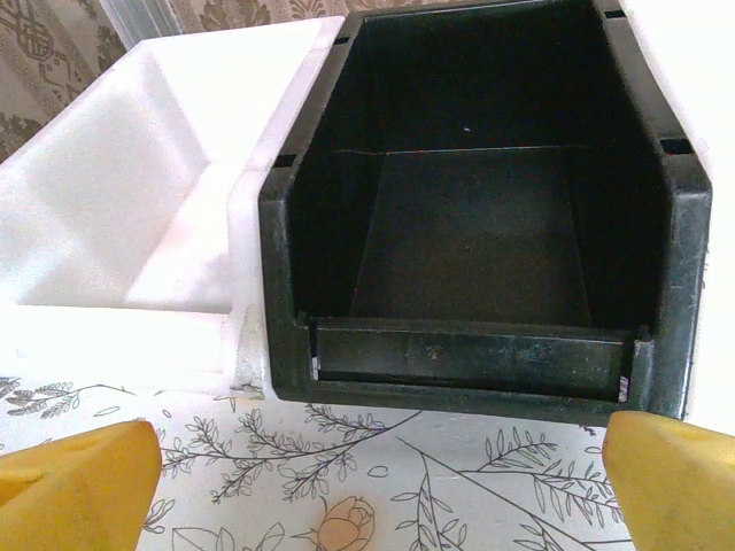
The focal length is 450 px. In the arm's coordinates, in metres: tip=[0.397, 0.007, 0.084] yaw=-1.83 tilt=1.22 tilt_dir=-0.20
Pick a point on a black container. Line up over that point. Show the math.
Black container: pixel (482, 230)
Going straight down, the gripper lands at: (411, 527)
Error right in the picture ≈ 0.044 m
Error up in the picture ≈ 0.127 m
Picture right, in the arm's axes = (cos(yaw), sin(yaw)) = (cos(-1.83), sin(-1.83)) = (-0.256, -0.967)
Picture up, in the arm's axes = (-sin(yaw), cos(yaw)) = (0.967, -0.256)
Move = error right * picture right + error up * picture up = 0.044 * (-0.256, -0.967) + 0.127 * (0.967, -0.256) = (0.112, -0.075) m
Target = tip + move = (0.397, 0.007) + (0.112, -0.075) = (0.509, -0.068) m
Distance to move = sqrt(0.112^2 + (-0.075)^2) = 0.135 m
Lined up before the move (within 0.02 m)? 0.135 >= 0.02, so no
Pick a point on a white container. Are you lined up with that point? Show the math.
White container: pixel (128, 207)
Going straight down, the gripper lands at: (411, 527)
Error right in the picture ≈ -0.137 m
Error up in the picture ≈ 0.149 m
Picture right, in the arm's axes = (cos(yaw), sin(yaw)) = (cos(-1.83), sin(-1.83)) = (-0.256, -0.967)
Picture up, in the arm's axes = (-sin(yaw), cos(yaw)) = (0.967, -0.256)
Move = error right * picture right + error up * picture up = -0.137 * (-0.256, -0.967) + 0.149 * (0.967, -0.256) = (0.179, 0.094) m
Target = tip + move = (0.397, 0.007) + (0.179, 0.094) = (0.576, 0.101) m
Distance to move = sqrt(0.179^2 + 0.094^2) = 0.202 m
Lined up (within 0.02 m)? 0.202 >= 0.02, so no
